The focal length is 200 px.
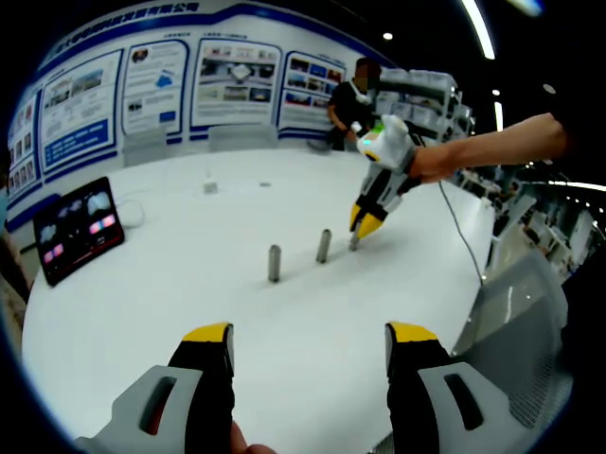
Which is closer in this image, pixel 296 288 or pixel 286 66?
pixel 296 288

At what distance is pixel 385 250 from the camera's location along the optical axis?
14.77 inches

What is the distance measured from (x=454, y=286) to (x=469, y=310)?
0.06 metres

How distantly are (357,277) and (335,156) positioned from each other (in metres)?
1.05

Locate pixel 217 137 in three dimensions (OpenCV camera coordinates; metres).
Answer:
(-0.481, -0.512, 0.927)

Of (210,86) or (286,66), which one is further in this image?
(286,66)

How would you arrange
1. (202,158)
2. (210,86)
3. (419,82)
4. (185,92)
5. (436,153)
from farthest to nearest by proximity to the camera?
(419,82)
(210,86)
(185,92)
(202,158)
(436,153)

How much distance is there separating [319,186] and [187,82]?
190.8 centimetres

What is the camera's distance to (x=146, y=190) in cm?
46.8

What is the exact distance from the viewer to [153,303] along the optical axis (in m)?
0.20

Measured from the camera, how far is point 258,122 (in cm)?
200.0

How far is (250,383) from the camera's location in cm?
14.8

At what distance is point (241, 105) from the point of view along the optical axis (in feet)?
5.84

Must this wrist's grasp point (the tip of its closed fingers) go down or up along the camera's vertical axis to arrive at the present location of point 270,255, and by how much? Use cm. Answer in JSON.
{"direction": "up", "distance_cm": 2.9}

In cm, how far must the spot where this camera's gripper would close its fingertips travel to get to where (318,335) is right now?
11.2

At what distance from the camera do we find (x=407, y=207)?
60.6 cm

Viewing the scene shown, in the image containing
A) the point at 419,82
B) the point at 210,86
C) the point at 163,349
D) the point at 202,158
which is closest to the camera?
the point at 163,349

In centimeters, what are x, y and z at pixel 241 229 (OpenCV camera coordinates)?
(-12.3, -0.5, 37.0)

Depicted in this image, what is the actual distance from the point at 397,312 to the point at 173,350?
0.29m

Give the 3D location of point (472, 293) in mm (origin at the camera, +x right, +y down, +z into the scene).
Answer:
(330, 122, 282)

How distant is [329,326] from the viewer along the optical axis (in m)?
0.22

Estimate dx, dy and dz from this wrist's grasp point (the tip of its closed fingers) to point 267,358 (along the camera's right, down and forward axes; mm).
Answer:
(-44, 73, 60)

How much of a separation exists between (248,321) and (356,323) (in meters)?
0.13

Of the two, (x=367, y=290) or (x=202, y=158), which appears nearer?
(x=367, y=290)

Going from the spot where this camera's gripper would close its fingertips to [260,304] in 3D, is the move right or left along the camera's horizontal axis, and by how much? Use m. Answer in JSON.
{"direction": "left", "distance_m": 0.060}

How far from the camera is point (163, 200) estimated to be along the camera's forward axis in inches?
16.70

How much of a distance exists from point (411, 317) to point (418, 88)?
9.045ft
